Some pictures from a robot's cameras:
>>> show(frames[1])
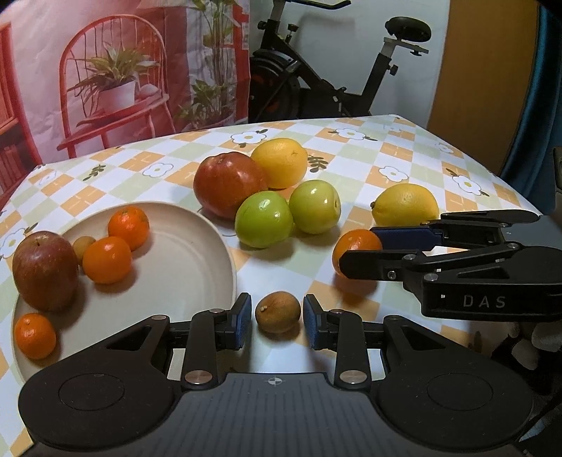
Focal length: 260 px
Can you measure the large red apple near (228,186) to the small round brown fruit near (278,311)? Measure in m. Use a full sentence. The segment joining the large red apple near (228,186) and the small round brown fruit near (278,311) has a length of 0.120 m.
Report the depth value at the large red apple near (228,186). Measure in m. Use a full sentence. The z-distance from the camera to the large red apple near (228,186) is 0.220 m.
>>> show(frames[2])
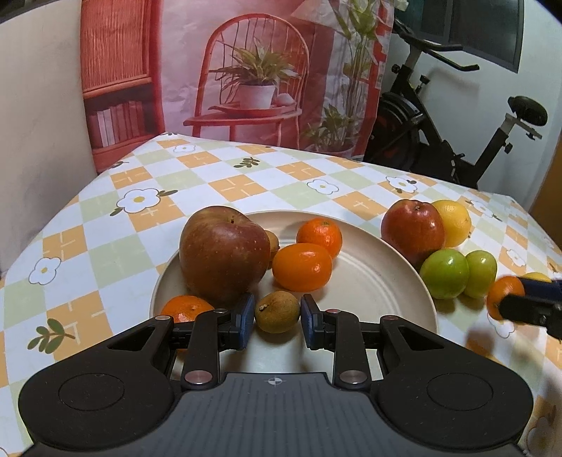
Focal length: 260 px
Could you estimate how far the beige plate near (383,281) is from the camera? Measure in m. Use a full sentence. From where the picture was taken, the beige plate near (383,281) is about 0.209 m away.
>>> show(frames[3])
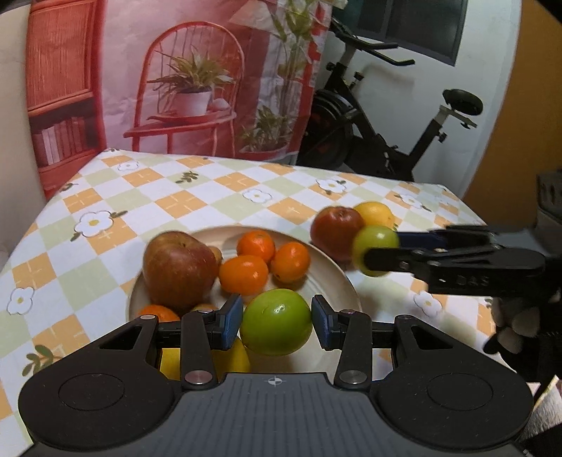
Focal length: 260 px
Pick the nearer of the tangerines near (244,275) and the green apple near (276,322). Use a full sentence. Comparing how far the tangerines near (244,275) and the green apple near (276,322) are from the camera, the nearer is the green apple.
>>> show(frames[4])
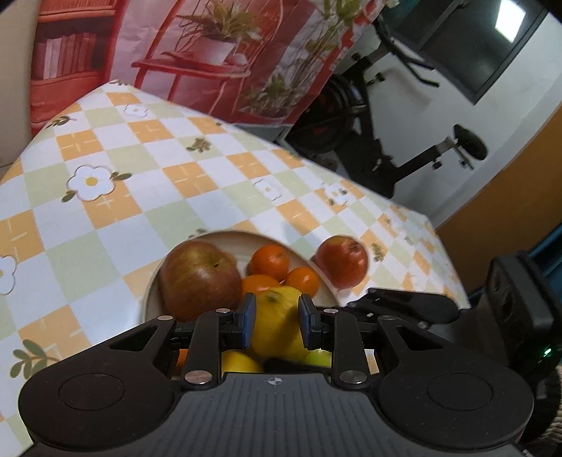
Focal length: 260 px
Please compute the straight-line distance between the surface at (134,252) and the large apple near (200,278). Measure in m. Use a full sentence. The actual distance between the surface at (134,252) and the large apple near (200,278) is close to 0.093 m.
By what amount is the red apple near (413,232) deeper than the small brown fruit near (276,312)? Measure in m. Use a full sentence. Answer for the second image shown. Measured from the camera, the red apple near (413,232) sits behind the small brown fruit near (276,312) by 0.072 m.
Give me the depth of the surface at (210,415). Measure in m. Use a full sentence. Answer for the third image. The surface at (210,415) has a depth from the camera of 0.046 m.
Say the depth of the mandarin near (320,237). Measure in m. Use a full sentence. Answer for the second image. The camera is separated from the mandarin near (320,237) by 0.208 m.
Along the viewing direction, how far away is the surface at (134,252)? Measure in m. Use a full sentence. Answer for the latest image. Judging by eye, the surface at (134,252) is 0.215 m from the camera.
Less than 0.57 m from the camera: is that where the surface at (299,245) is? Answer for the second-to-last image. yes
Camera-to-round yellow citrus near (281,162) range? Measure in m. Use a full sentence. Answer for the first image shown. In camera coordinates, the round yellow citrus near (281,162) has a depth of 0.255 m.
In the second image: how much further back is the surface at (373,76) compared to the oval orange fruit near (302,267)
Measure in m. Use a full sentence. How much farther the surface at (373,76) is than the oval orange fruit near (302,267) from the camera: 0.833 m.
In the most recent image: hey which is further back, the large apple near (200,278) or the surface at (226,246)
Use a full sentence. Of the pair the large apple near (200,278) and the surface at (226,246), the one farther out is the surface at (226,246).
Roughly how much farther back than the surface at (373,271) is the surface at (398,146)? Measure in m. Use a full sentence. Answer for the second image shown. From the viewpoint, the surface at (398,146) is farther than the surface at (373,271) by approximately 1.007 m.
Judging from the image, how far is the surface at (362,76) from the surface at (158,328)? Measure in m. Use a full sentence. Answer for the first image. Between the surface at (362,76) and the surface at (158,328), the distance is 1.527 m.
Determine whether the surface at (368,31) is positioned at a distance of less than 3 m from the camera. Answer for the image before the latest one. yes
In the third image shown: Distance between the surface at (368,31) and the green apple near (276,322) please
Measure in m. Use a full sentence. The green apple near (276,322) lies at a distance from the surface at (368,31) of about 1.876 m.
